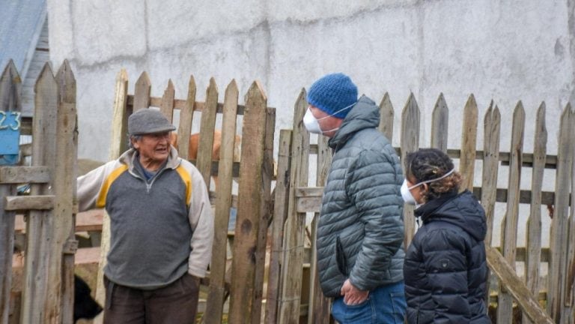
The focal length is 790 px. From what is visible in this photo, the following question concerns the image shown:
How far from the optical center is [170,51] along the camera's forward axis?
1040 cm

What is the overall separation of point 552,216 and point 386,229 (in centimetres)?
249

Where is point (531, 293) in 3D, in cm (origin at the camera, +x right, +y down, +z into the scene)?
(164, 88, 529)

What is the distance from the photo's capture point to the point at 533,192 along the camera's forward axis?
5598 mm

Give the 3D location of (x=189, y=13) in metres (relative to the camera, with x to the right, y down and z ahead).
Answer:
(-1.25, -1.89, 10.05)

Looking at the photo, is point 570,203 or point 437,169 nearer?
point 437,169

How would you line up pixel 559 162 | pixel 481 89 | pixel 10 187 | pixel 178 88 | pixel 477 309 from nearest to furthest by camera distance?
pixel 477 309 → pixel 10 187 → pixel 559 162 → pixel 481 89 → pixel 178 88

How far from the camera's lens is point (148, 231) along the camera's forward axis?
4.41 m

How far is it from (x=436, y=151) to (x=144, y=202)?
1.69 m

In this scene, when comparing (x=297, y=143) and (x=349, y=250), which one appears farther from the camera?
(x=297, y=143)

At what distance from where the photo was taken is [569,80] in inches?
252

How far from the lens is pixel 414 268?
11.5ft

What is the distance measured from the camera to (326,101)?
4016 mm

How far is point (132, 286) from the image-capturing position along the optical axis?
14.6ft

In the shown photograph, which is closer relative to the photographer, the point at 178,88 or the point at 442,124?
the point at 442,124

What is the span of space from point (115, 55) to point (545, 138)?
24.0 ft

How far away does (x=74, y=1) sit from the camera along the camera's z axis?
12336 millimetres

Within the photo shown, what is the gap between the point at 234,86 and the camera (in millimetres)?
5316

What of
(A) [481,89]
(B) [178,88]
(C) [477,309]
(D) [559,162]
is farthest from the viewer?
(B) [178,88]

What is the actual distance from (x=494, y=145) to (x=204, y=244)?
2.18m

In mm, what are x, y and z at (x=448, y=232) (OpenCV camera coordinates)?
(709, 311, 3463)

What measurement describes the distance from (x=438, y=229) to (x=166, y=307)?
1.80 meters

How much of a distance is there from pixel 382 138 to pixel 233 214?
2764 mm
